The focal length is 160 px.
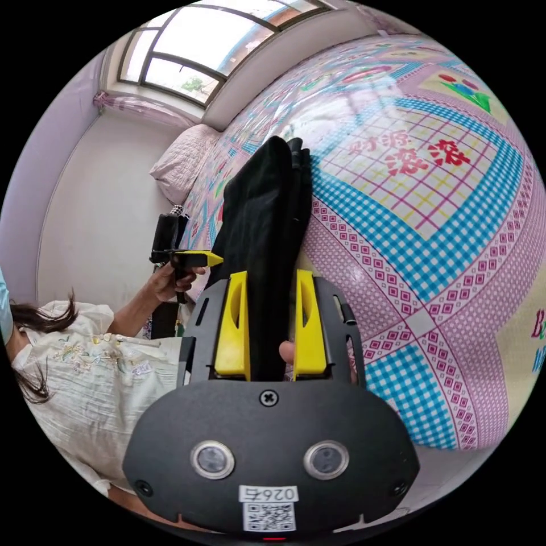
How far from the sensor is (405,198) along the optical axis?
0.114 m

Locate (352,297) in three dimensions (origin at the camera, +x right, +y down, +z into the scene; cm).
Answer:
(8.0, 1.8, 14.5)

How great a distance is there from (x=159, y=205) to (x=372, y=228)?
7.949 ft

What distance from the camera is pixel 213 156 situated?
1179 mm

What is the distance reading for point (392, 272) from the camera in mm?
120

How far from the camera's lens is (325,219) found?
0.186 meters

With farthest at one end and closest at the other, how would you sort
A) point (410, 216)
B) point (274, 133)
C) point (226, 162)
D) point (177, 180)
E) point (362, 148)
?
point (177, 180) → point (226, 162) → point (274, 133) → point (362, 148) → point (410, 216)

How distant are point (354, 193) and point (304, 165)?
101 millimetres

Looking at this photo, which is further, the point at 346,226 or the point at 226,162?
the point at 226,162

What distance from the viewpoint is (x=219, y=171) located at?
743mm

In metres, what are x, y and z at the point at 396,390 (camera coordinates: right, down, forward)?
(0.107, 0.097, 0.092)

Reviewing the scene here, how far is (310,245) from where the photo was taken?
0.196 meters

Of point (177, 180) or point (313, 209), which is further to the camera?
point (177, 180)

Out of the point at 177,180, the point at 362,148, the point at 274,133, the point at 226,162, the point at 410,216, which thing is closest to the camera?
the point at 410,216

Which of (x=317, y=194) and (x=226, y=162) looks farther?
(x=226, y=162)

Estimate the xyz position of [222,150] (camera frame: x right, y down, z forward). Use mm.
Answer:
(-378, -967, 952)

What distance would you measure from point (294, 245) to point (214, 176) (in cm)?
89.1

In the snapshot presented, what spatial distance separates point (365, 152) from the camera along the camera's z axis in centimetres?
15.1

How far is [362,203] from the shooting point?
150 millimetres

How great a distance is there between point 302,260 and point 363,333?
11.1 centimetres

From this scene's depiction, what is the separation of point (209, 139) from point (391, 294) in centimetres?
234.4

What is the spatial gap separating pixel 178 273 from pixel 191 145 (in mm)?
1990

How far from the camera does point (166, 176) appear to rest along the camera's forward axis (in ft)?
4.565
